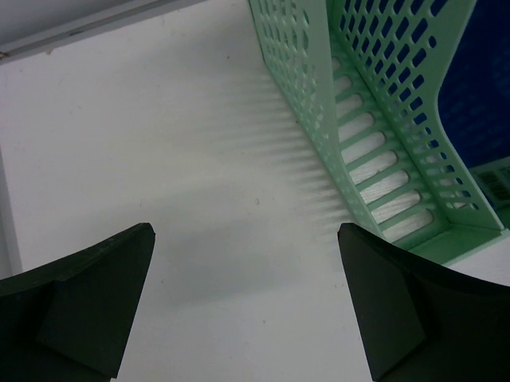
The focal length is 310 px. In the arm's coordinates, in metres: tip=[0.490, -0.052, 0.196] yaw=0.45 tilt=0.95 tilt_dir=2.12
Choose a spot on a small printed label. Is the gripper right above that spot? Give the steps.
Small printed label: at (491, 175)
Where the gripper would land: (276, 221)
Offset right in the picture ≈ 0.203 m
Offset up in the picture ≈ 0.042 m
Picture right, in the arm's axes = (cos(yaw), sin(yaw)) = (cos(0.45), sin(0.45)) = (0.900, 0.435)
Picture up, in the arm's axes = (-sin(yaw), cos(yaw)) = (-0.435, 0.900)
Move = offset right × picture right + offset up × picture up = 0.203 × (0.900, 0.435) + 0.042 × (-0.435, 0.900) = (0.164, 0.126) m
Goal = tip + move = (0.490, -0.052) + (0.164, 0.126) = (0.654, 0.074) m
Length of the move = √(0.164² + 0.126²) = 0.207 m
Lined up (within 0.02 m)? 0.207 ≥ 0.02, so no
